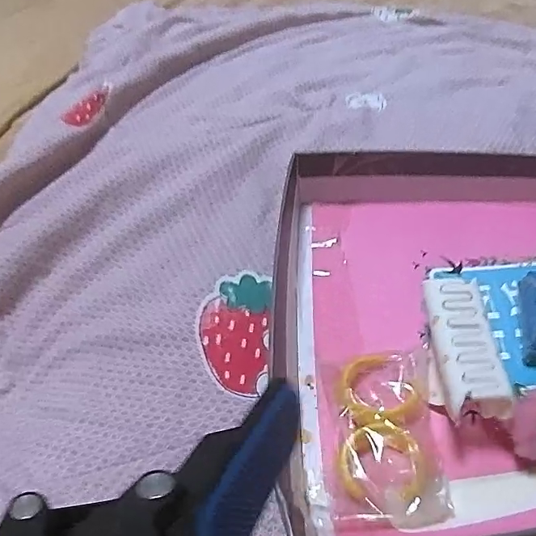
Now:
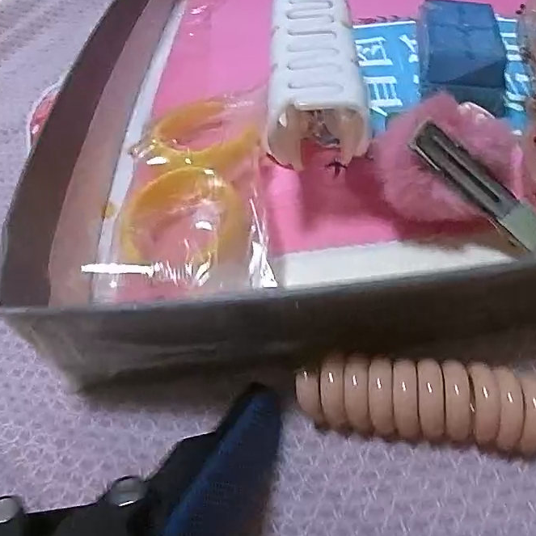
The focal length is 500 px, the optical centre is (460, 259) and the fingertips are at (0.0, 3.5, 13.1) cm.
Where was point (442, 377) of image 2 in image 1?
out of view
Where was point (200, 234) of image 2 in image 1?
[403, 478]
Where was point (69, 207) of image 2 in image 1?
[293, 446]
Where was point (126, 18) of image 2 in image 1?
[285, 256]
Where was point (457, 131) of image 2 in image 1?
out of view
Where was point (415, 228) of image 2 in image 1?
[529, 463]
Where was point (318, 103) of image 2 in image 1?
[484, 396]
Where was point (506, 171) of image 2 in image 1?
out of view
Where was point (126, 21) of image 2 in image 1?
[285, 259]
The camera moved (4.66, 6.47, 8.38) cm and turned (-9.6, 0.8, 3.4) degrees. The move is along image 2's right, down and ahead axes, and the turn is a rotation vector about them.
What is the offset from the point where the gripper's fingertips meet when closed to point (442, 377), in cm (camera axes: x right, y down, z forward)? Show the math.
In image 1: out of view, so can't triangulate
Estimated depth ~ 10.7 cm
Right of the camera = (x - centre x) * depth / focal length = (442 - 460) * 10.7 / 500 = -0.4 cm
Down from the camera = (y - centre y) * depth / focal length = (377 - 259) * 10.7 / 500 = 2.5 cm
Offset = (right, down, depth) - fingertips = (-0.4, 2.5, 10.7) - (0.0, 3.5, 13.1) = (-0.4, -1.0, -2.4) cm
Between the fingers? maybe
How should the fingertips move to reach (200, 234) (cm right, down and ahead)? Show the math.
In image 1: (403, 478)
Lens distortion: too large to triangulate
Estimated depth ~ 12.3 cm
Right of the camera ~ -7.1 cm
Down from the camera ~ -0.7 cm
Offset = (right, down, depth) - fingertips = (-7.1, -0.7, 12.3) - (0.0, 3.5, 13.1) = (-7.1, -4.2, -0.8) cm
Between the fingers? no
